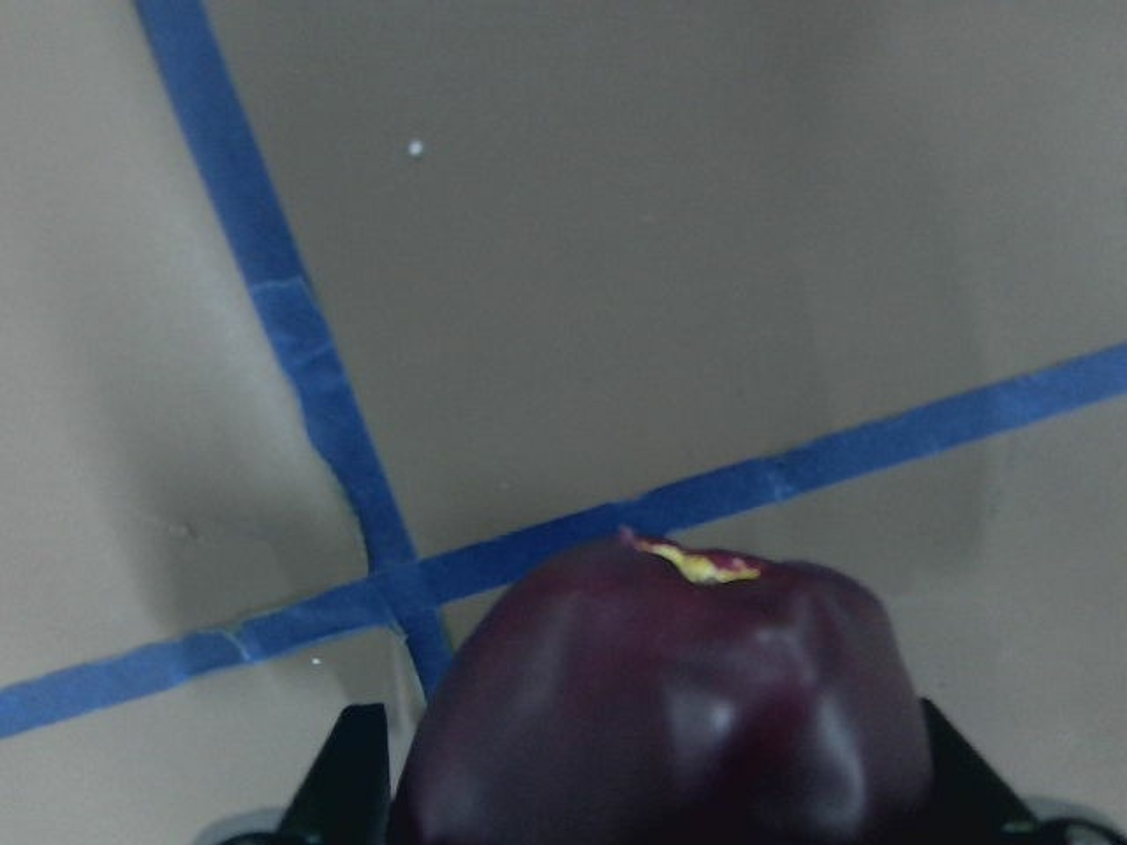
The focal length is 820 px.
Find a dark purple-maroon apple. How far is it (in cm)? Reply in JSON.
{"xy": [655, 694], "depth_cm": 11.7}
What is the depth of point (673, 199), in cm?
13.3
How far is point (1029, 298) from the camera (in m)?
0.144
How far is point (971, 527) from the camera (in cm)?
15.7
